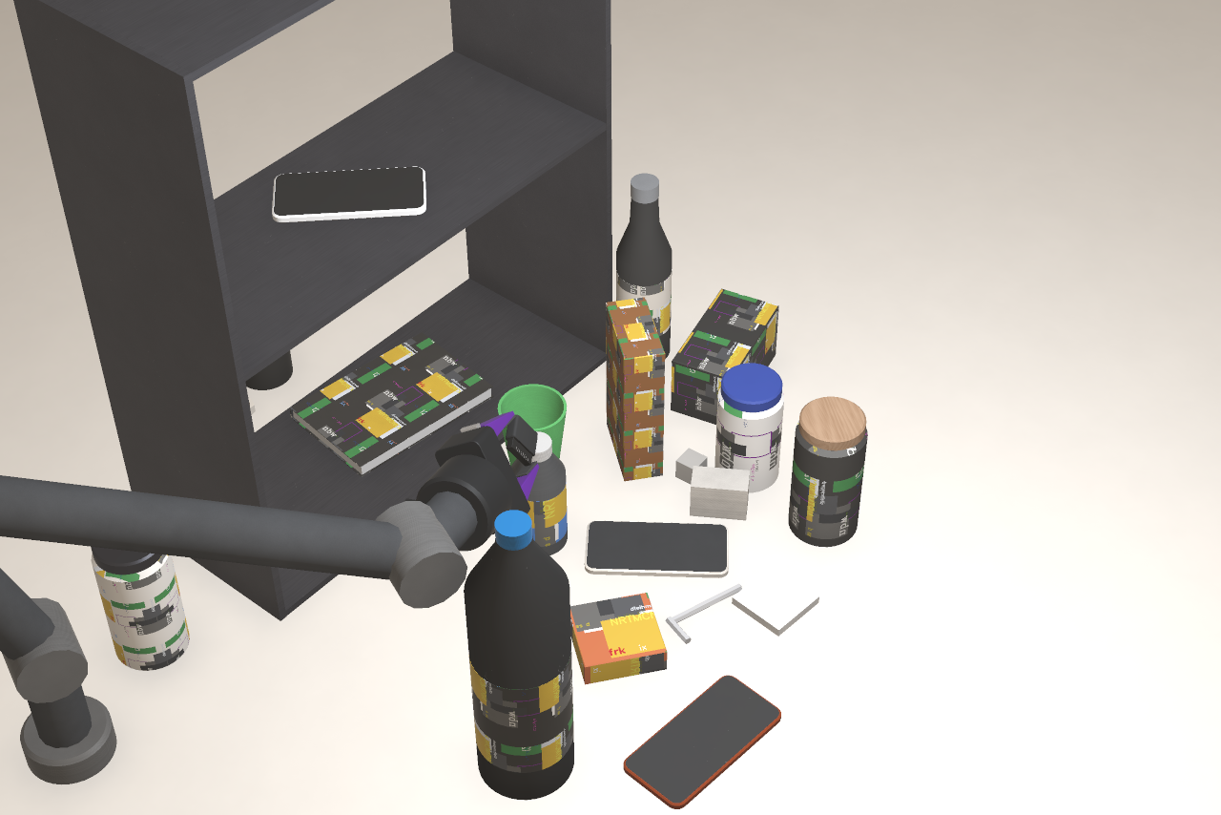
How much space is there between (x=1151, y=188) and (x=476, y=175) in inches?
37.15

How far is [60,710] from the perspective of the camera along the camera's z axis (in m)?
1.74

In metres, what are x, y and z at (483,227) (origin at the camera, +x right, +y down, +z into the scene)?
(-0.143, -0.202, 2.227)

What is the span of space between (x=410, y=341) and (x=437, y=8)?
2.399ft

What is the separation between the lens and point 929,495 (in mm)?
2048

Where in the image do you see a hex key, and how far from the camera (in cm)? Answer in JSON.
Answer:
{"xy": [697, 609], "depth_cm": 192.8}

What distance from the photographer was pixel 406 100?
2.02 m

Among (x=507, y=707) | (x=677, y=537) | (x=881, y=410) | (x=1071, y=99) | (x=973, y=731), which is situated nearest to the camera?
(x=507, y=707)

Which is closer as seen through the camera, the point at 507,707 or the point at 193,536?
the point at 193,536

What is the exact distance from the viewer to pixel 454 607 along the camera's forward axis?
1.94m

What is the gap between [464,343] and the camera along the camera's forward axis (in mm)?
2216

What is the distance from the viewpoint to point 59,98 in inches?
64.92

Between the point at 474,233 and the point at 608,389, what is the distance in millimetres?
285

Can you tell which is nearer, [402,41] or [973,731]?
[973,731]

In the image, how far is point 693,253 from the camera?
7.691ft

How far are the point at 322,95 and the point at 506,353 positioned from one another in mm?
581

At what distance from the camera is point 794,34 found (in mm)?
2692

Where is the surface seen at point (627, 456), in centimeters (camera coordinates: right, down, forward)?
(1.7, 5.1, 204.1)
